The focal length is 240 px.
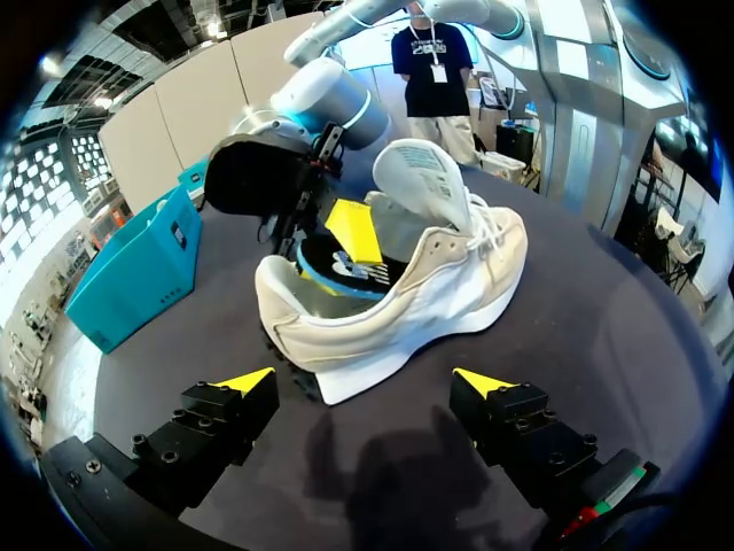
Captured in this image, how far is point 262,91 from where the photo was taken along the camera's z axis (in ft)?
4.722

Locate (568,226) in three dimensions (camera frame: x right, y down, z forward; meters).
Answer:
(0.339, -0.091, 0.292)

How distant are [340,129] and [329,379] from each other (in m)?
0.192

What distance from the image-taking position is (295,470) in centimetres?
14.6

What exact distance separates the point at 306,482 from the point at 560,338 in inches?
10.40

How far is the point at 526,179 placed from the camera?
5.807 feet

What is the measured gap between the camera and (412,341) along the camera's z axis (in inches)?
7.19

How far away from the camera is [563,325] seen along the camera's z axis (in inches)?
7.38

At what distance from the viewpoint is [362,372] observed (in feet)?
0.589

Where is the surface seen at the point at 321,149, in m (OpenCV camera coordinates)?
(-0.034, -0.103, 0.168)

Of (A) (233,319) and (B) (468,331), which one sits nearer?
(B) (468,331)

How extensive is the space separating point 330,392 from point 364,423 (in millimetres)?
37

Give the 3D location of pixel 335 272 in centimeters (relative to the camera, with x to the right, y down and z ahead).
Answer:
(-1.8, -0.5, 15.0)

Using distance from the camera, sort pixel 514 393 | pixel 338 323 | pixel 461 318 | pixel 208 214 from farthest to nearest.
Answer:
pixel 208 214
pixel 461 318
pixel 338 323
pixel 514 393

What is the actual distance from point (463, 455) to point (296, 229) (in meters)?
0.231

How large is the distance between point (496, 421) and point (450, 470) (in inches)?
4.62

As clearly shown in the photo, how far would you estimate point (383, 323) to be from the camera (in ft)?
0.487

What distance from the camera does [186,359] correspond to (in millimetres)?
241

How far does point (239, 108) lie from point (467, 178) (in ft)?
6.757

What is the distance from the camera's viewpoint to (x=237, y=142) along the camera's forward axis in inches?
5.63

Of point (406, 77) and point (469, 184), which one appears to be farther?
point (406, 77)

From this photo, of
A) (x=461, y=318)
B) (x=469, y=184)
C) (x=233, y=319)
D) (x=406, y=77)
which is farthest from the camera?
(x=406, y=77)

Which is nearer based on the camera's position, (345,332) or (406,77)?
(345,332)
